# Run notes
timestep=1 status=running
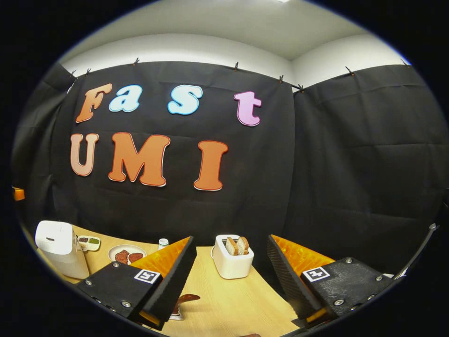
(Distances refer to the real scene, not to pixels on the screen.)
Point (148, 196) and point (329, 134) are 1068 mm apart.
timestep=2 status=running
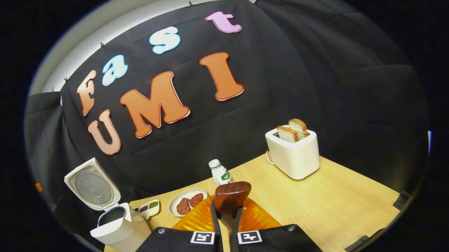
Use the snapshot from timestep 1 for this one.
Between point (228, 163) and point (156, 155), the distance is 379 mm.
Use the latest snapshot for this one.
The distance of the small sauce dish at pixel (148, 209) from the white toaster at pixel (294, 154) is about 742 mm.
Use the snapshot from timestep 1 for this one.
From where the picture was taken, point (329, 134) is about 677 mm away.
